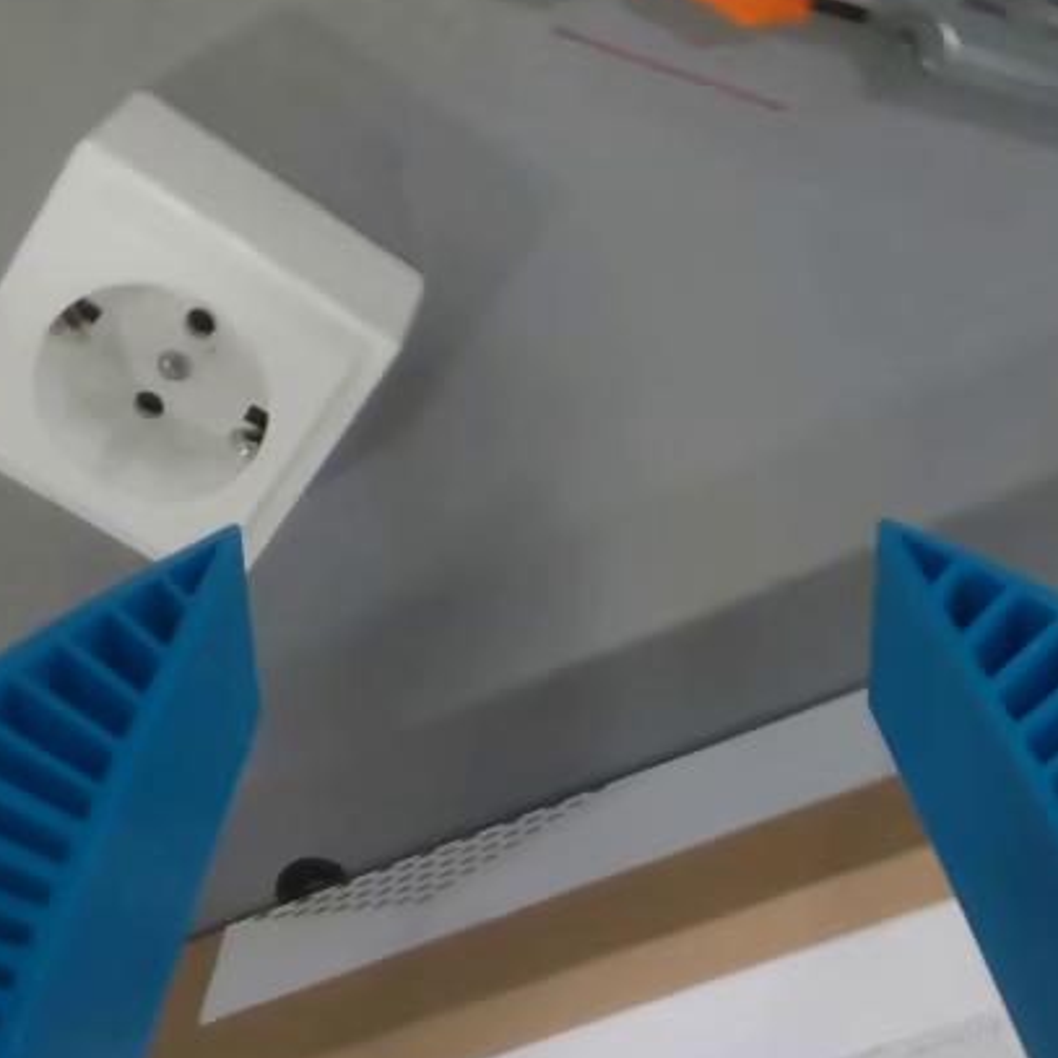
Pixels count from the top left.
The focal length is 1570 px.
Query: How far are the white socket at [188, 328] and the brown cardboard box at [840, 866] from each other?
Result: Roughly 15.8 cm.
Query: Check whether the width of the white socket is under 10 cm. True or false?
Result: True.
